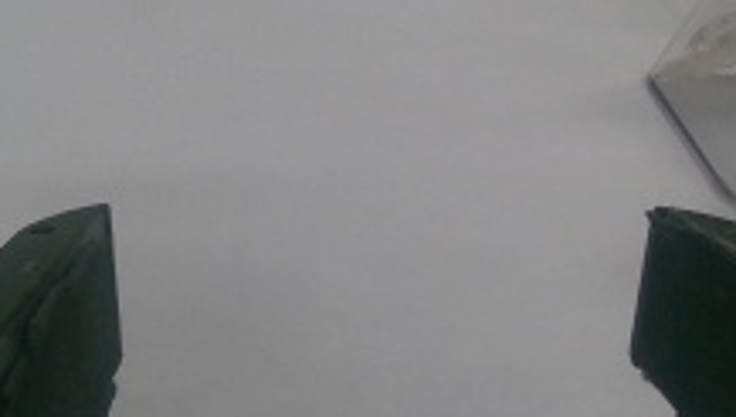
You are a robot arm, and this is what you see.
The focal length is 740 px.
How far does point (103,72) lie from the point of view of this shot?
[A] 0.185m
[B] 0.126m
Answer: [A] 0.185m
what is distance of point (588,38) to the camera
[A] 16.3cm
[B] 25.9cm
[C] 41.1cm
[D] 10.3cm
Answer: [B] 25.9cm
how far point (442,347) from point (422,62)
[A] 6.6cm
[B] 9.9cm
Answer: [B] 9.9cm
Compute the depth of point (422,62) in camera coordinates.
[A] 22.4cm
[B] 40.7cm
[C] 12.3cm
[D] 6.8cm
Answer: [A] 22.4cm
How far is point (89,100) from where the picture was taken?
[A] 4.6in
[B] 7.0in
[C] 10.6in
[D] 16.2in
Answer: [B] 7.0in
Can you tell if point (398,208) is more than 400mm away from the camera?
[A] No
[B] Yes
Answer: [A] No
